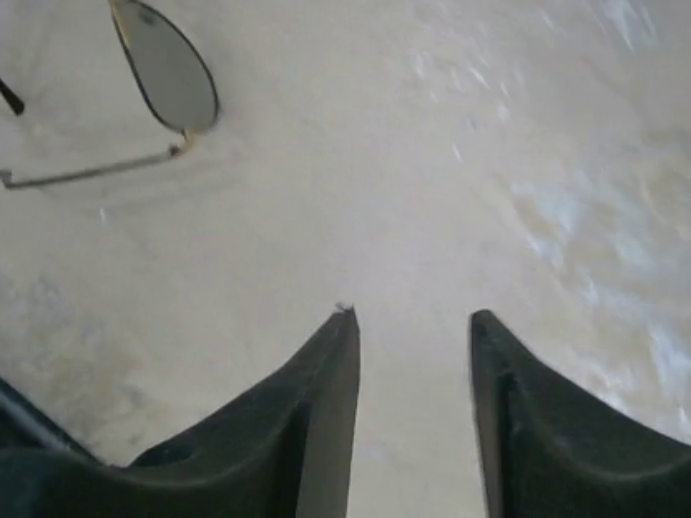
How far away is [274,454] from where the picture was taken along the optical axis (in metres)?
0.080

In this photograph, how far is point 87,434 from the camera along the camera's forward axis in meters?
0.420

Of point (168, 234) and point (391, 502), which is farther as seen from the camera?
point (168, 234)

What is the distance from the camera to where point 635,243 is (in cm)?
24.7

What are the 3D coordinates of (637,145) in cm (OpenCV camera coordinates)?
(11.2, -4.4, 24.0)

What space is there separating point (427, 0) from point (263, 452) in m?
0.236

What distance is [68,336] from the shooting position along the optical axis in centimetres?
41.1

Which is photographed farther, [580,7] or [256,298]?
[256,298]

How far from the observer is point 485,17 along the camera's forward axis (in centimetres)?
25.8

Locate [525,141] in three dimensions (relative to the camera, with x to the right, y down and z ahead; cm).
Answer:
(7.4, -4.8, 26.0)

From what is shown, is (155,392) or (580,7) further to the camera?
(155,392)

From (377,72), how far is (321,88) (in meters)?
0.029

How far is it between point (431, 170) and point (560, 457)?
22.3 centimetres

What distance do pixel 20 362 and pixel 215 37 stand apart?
252 mm

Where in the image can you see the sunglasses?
[166, 70]

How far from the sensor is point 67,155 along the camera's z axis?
383 millimetres

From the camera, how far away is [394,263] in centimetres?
29.9

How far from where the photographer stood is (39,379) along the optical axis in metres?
0.431
